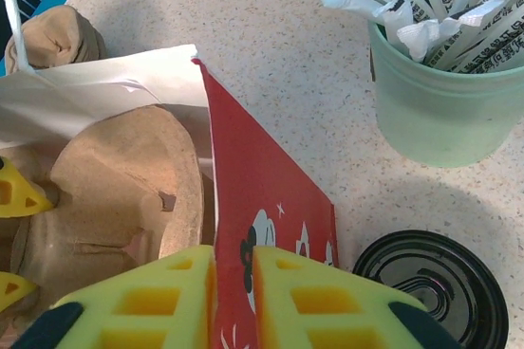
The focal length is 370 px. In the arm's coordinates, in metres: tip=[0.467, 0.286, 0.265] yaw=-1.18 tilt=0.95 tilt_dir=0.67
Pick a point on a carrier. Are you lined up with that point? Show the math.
Carrier: at (121, 189)
Where the gripper would land, going straight down: (238, 264)
Error right in the picture ≈ -0.076 m
Error up in the picture ≈ 0.040 m
Picture right, in the arm's axes = (cos(yaw), sin(yaw)) = (cos(-1.18), sin(-1.18)) = (0.381, -0.925)
Picture up, in the arm's axes = (-sin(yaw), cos(yaw)) = (0.925, 0.381)
Move = error right * picture right + error up * picture up = -0.076 * (0.381, -0.925) + 0.040 * (0.925, 0.381) = (0.008, 0.086) m
Goal = tip + move = (0.467, 0.286) + (0.008, 0.086) = (0.475, 0.372) m
Length of the move = sqrt(0.008^2 + 0.086^2) = 0.086 m
Lined up (within 0.02 m)? 0.086 >= 0.02, so no
